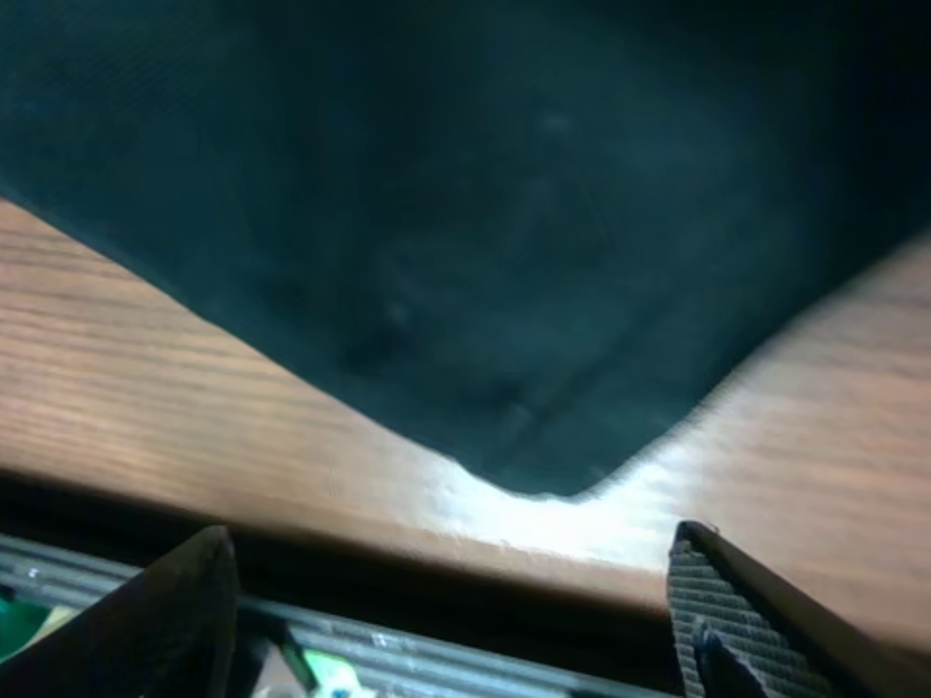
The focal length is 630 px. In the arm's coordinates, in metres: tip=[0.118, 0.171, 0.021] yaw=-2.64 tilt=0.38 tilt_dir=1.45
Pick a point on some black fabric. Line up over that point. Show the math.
Black fabric: pixel (503, 202)
Spot straight below the gripper: (491, 399)
Offset right in the picture ≈ 0.000 m
Offset up in the picture ≈ 0.043 m
Picture right, in the arm's axes = (cos(yaw), sin(yaw)) = (cos(-2.64), sin(-2.64)) = (-0.877, -0.481)
Picture up, in the arm's axes = (-sin(yaw), cos(yaw)) = (0.481, -0.877)
Move = offset right × picture right + offset up × picture up = 0.000 × (-0.877, -0.481) + 0.043 × (0.481, -0.877) = (0.021, -0.038) m
New position = tip + move = (0.118, 0.171) + (0.021, -0.038) = (0.139, 0.133) m
Length of the move = √(0.021² + (-0.038)²) = 0.043 m
Lined up to begin with (within 0.02 m)? 0.043 ≥ 0.02, so no
